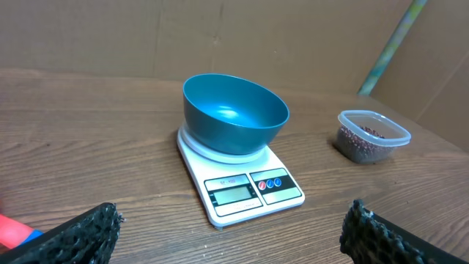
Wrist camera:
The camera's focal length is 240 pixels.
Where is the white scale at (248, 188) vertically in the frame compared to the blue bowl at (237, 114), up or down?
Down.
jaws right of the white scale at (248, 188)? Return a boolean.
False
